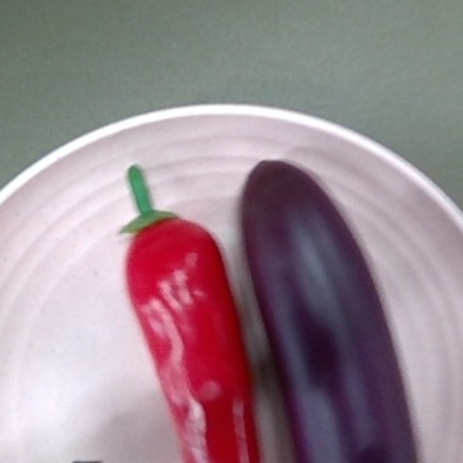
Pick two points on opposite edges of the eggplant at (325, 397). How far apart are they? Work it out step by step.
True span ~ 3.5 cm
Edge pixels: (284, 406), (402, 381)
Span in the image = sqrt((402 - 284)**2 + (406 - 381)**2) = 121 px
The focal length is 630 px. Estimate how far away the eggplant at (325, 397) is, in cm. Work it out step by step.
Distance from the camera = focal length * true span / span in the image = 630 * 3.5 / 121 = 18.2 cm
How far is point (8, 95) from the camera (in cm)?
21.1
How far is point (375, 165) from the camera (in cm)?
20.2
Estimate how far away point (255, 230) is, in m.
0.182
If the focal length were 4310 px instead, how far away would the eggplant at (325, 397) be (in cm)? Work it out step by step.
Distance from the camera = focal length * true span / span in the image = 4310 * 3.5 / 121 = 124.7 cm
